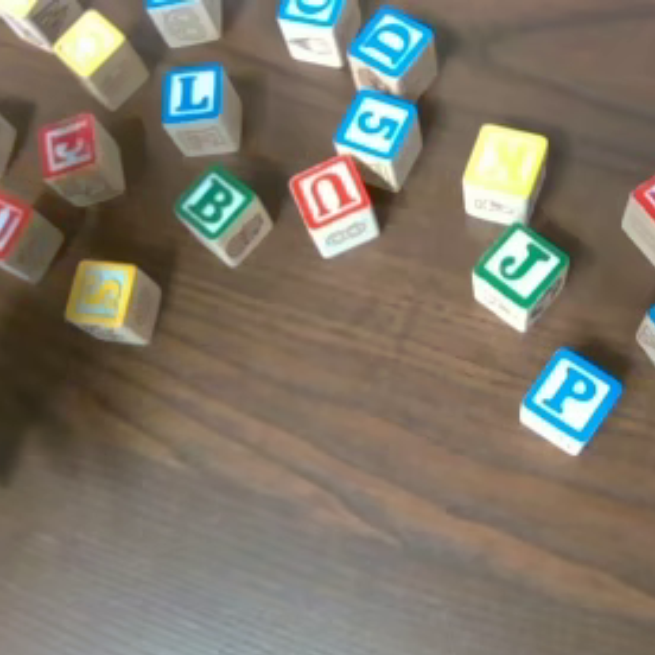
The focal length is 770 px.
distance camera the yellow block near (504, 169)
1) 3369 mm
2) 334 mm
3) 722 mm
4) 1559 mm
2
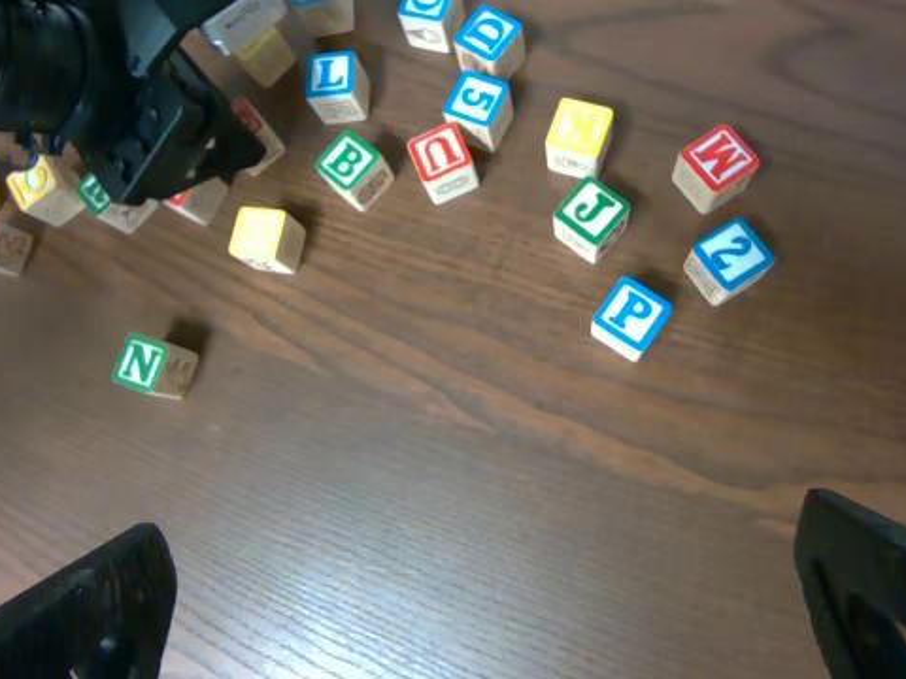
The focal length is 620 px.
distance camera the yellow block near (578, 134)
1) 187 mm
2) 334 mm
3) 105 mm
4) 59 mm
2
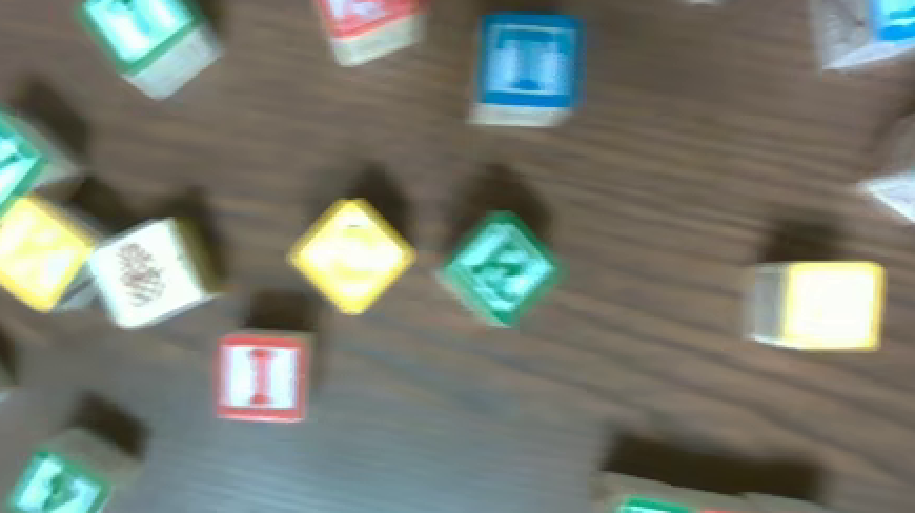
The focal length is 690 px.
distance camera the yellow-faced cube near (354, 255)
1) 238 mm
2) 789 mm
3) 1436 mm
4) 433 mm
1
